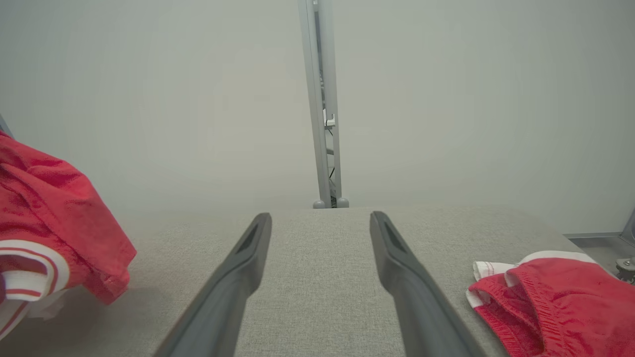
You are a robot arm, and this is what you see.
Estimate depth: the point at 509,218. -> Estimated at 41.1 cm.
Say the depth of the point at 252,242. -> The camera is 8.9 cm from the point at 252,242.
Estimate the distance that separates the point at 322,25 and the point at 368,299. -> Approximately 62.0 cm.
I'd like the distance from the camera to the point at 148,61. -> Roughly 63.5 cm.
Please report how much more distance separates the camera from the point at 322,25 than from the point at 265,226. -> About 48.7 cm further away.
